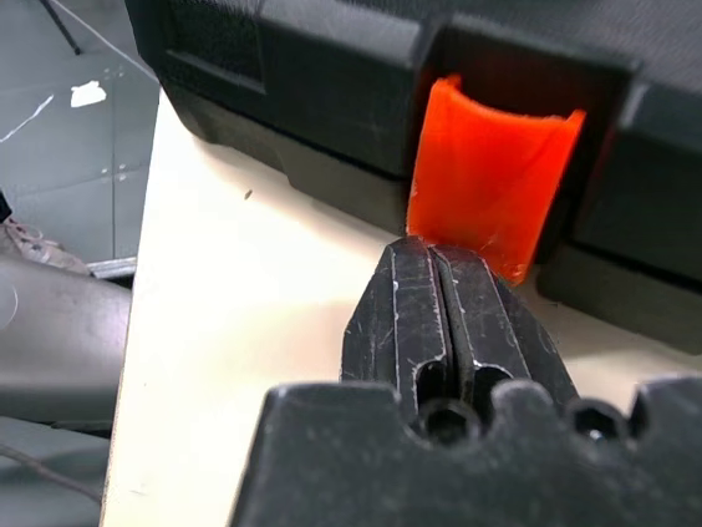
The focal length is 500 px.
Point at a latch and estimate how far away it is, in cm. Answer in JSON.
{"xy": [493, 182], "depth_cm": 8.7}
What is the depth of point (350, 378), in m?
0.061
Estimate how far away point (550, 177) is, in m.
0.083
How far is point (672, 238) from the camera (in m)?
0.085
